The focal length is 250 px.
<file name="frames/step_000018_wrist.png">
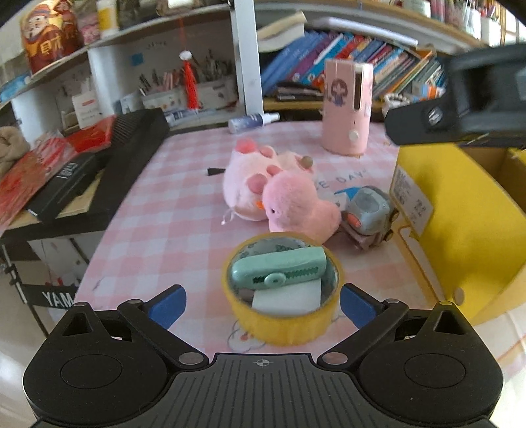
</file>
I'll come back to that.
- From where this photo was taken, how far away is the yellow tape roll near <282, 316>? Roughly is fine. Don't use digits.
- Fifteen centimetres
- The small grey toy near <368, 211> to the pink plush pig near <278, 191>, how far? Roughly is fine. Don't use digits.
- Eight centimetres
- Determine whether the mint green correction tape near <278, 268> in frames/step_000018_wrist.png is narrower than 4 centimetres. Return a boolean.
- True
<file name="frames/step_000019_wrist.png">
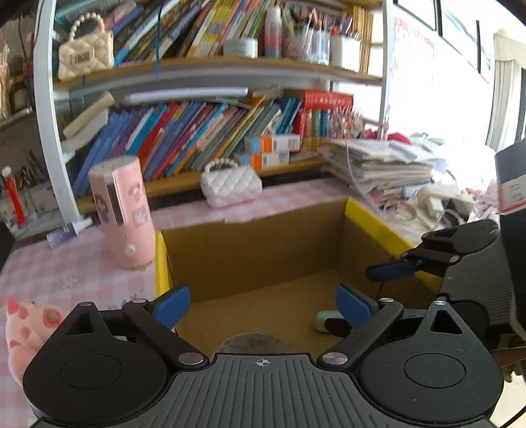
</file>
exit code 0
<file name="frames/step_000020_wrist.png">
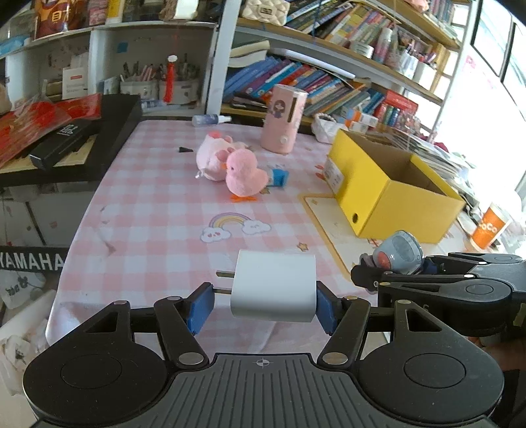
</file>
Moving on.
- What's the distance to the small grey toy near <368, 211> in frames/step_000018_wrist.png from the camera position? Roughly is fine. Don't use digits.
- Twenty centimetres
